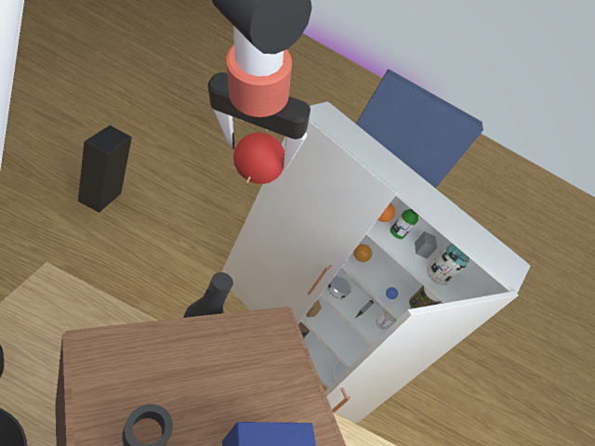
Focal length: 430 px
Q: Please tell me the depth of the surface at (381,408) as seen from the camera. Round it.
A: 174 cm
Q: Please tell me the depth of the surface at (580,402) as seen from the camera. Round it.
A: 225 cm
Q: Please tell me the depth of the surface at (16,342) as seen from the camera. Round it.
A: 65 cm
Q: Please tell me the depth of the surface at (32,111) as seen from the camera. Round it.
A: 210 cm
